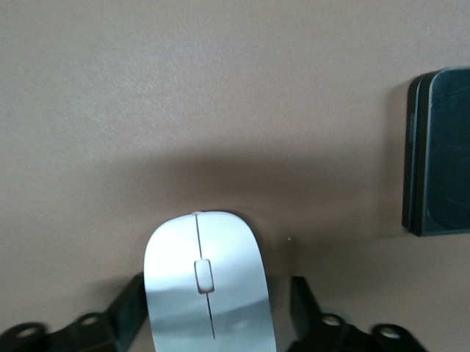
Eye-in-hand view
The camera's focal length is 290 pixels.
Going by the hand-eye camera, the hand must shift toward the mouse up.
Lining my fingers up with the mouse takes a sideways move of 5 millimeters to the left.
